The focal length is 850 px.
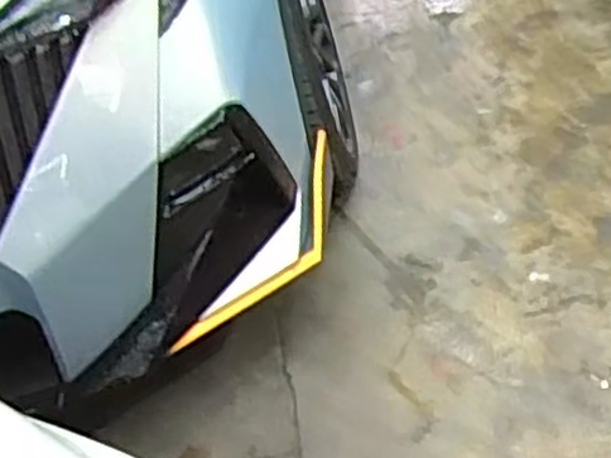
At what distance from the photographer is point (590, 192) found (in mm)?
1966

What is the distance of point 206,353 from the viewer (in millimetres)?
1850

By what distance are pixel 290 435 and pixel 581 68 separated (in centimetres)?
140.0

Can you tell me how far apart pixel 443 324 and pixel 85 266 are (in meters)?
0.739

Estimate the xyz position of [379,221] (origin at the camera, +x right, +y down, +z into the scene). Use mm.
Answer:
(183, -19, 2103)

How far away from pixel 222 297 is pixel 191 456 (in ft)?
1.027

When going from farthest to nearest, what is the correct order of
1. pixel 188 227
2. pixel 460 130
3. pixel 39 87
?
pixel 460 130
pixel 188 227
pixel 39 87

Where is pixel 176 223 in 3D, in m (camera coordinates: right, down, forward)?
(-0.219, -0.005, 1.539)

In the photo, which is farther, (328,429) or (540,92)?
(540,92)

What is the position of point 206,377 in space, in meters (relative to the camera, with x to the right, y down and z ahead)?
(-0.204, 0.312, 1.806)

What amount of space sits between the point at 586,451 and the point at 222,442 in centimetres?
70.7

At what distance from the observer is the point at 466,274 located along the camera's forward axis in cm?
189.5

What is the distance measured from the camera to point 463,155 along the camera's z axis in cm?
221.1

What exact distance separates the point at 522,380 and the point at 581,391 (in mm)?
119

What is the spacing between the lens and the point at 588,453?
144.9 cm

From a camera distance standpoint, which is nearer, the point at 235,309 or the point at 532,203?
the point at 235,309

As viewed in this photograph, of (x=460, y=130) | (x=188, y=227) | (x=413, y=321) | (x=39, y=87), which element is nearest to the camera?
(x=39, y=87)

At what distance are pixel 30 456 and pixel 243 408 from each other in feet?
2.967

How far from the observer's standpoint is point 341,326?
190.5 cm

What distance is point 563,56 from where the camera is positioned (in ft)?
8.154

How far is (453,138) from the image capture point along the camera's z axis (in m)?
2.272

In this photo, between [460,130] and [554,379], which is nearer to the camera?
[554,379]

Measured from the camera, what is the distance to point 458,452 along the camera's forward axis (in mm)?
1536
